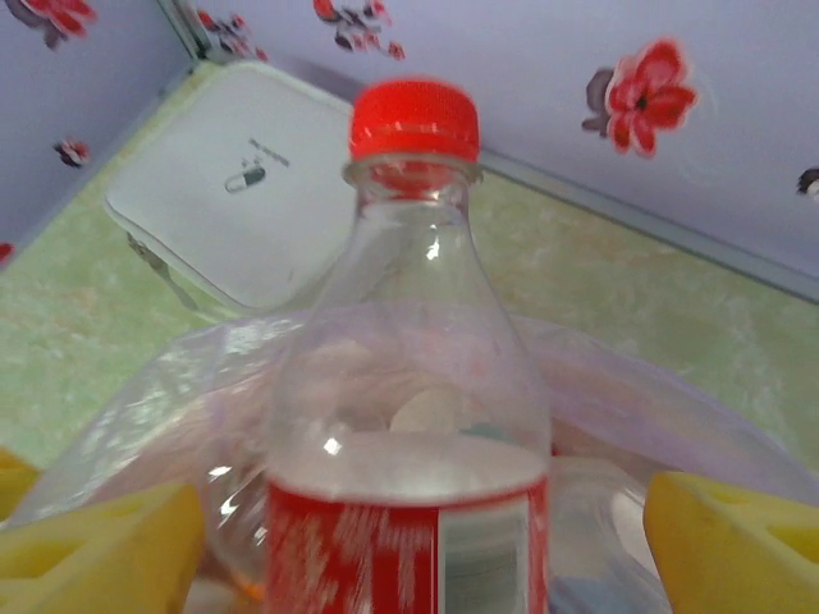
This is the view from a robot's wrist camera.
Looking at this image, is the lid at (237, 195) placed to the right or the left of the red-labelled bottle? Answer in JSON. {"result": "left"}
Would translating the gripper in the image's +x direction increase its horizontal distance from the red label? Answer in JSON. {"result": true}
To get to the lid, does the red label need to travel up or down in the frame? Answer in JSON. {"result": "up"}
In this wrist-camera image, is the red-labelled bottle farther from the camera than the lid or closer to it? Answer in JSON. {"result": "closer"}
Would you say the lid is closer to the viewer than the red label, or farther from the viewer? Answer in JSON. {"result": "farther"}
